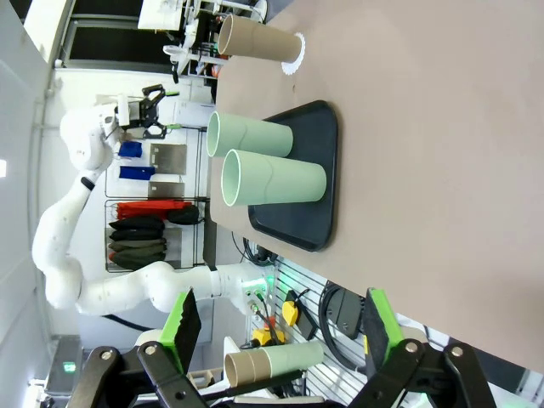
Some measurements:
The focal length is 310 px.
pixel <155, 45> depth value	3.902 meters
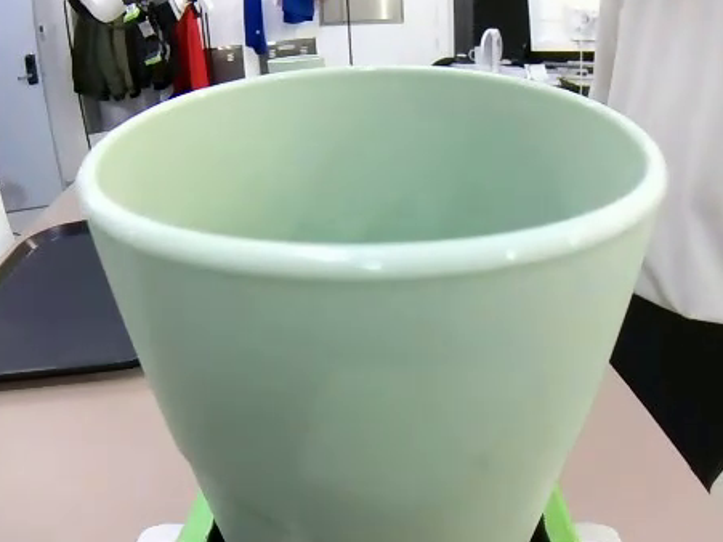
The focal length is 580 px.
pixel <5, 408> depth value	0.365 meters
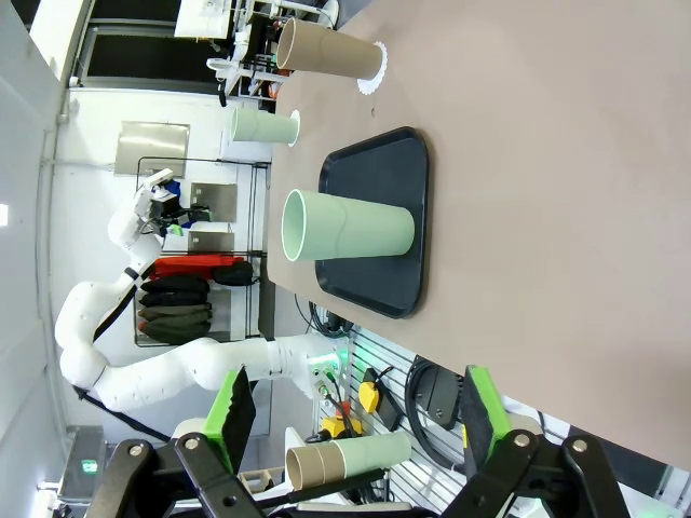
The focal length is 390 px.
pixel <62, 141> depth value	3.295 meters
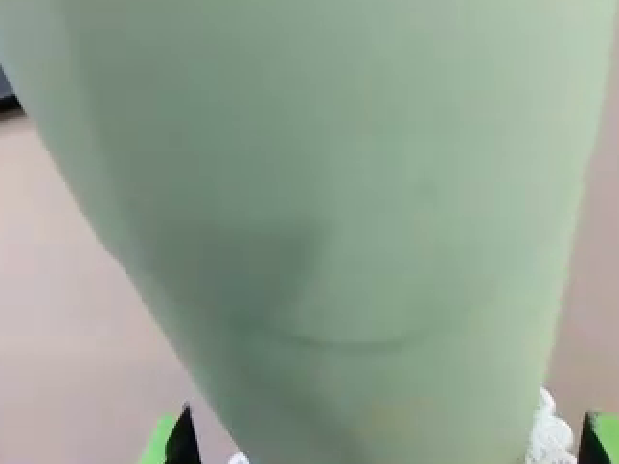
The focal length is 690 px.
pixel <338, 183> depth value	0.064 meters
